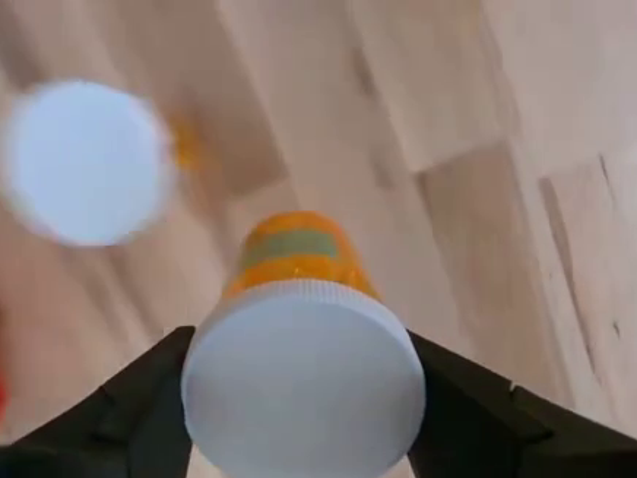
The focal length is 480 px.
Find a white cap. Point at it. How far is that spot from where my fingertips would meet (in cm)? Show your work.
Where the fingertips would meet: pixel (299, 345), depth ≈ 10.9 cm
White cap: pixel (301, 380), depth ≈ 8.1 cm
Ahead = object depth - fingertip depth = 8.1 - 10.9 = -2.8 cm
Right of the fingertips ≈ -0.2 cm
Down from the fingertips ≈ 0.1 cm
Total distance = √(ahead² + right² + down²) = √((-2.8)² + (-0.2)² + 0.1²) = 2.8 cm
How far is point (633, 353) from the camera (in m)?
0.20
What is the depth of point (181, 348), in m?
0.09
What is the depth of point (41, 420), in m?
0.23
